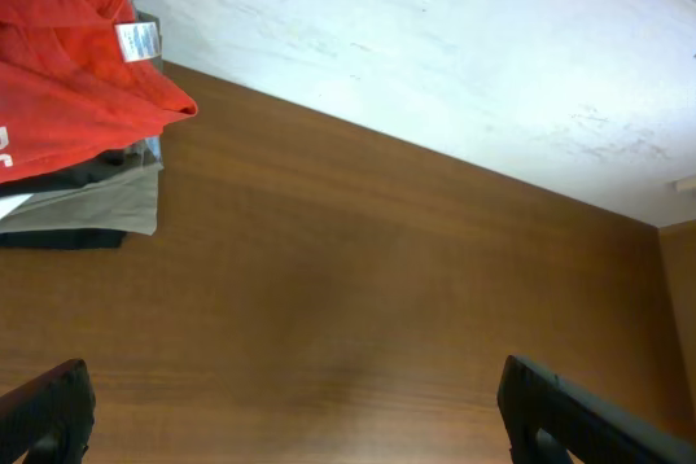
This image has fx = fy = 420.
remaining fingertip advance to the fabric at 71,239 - 32 centimetres
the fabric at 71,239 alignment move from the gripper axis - 24 centimetres to the left, 13 centimetres down
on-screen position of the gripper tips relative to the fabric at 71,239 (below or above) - below
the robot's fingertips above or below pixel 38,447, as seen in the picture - above
